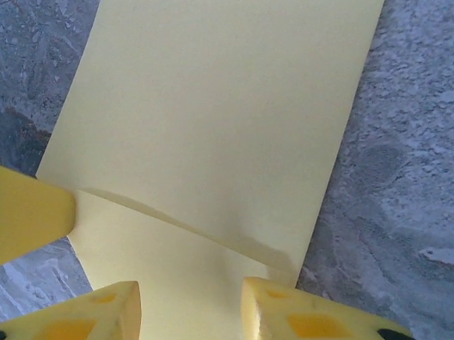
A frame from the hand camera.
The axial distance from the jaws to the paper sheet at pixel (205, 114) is 40mm.
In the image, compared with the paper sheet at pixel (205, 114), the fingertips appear lower.
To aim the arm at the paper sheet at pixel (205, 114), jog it 5mm to the right and 40mm up.
